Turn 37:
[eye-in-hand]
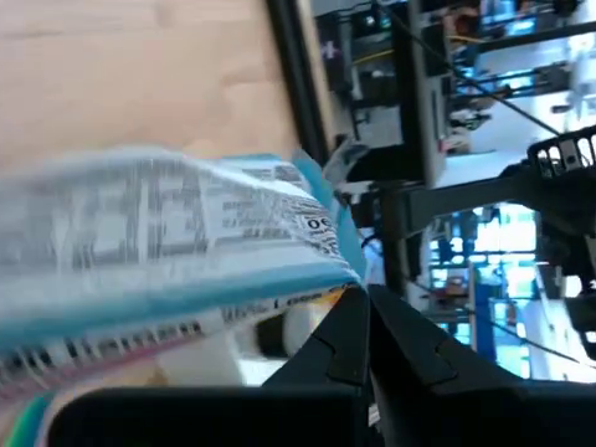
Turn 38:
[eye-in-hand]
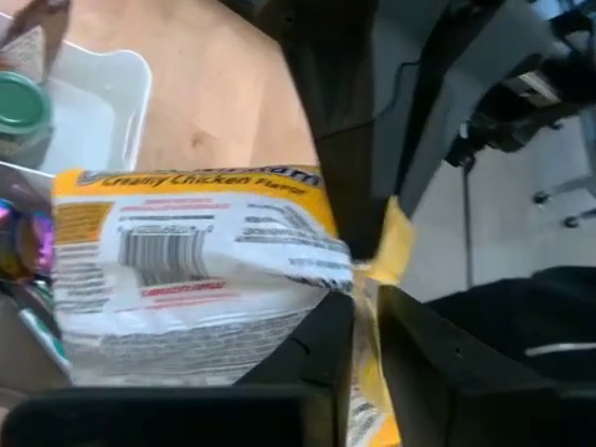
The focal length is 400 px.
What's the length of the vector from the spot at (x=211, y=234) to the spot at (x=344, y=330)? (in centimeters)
4.8 cm

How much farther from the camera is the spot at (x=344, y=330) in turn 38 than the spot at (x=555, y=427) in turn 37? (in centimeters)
4.2 cm

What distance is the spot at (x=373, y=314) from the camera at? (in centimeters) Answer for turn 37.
8.7 cm

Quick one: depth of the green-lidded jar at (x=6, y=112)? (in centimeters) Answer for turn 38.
27.3 cm

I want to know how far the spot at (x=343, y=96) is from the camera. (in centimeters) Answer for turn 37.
330.6 cm

